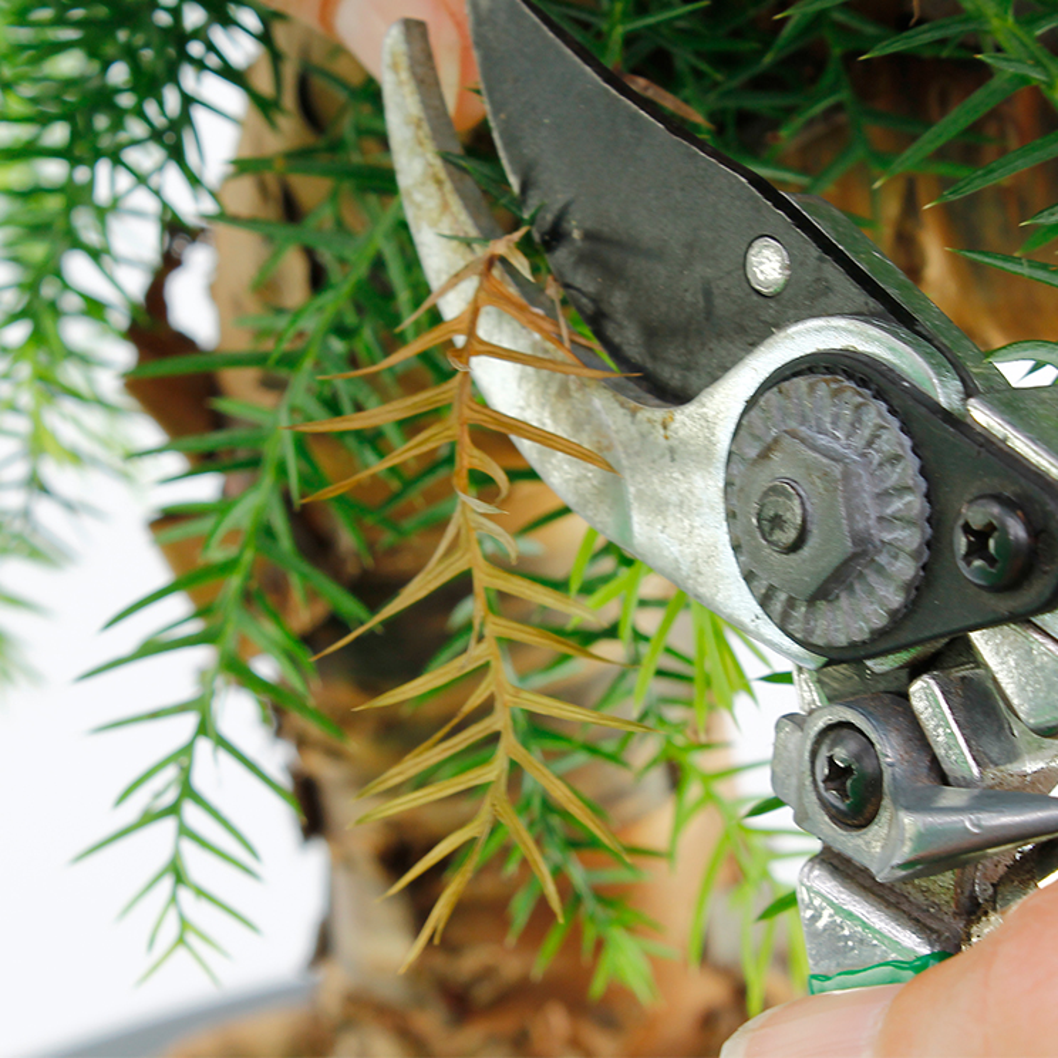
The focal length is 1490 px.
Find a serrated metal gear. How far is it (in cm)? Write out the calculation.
Pixel: (828, 511)
Opposite edges: (805, 374), (848, 644)
Size in pixels = sqrt((848 - 805)^2 + (644 - 374)^2) = 273 px
True size ≈ 2.3 cm
Depth = focal length * true size / size in pixels = 1490 * 2.3 / 273 = 12.6 cm
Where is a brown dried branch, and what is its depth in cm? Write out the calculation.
Pixel: (484, 583)
Opposite edges: (438, 936), (472, 265)
Size in pixels = sqrt((472 - 438)^2 + (936 - 265)^2) = 672 px
True size ≈ 6.2 cm
Depth = focal length * true size / size in pixels = 1490 * 6.2 / 672 = 13.7 cm
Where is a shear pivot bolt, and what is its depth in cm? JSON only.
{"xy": [848, 775], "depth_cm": 12.4}
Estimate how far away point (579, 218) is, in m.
0.146
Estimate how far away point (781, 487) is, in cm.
12.5
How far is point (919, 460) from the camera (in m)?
0.118
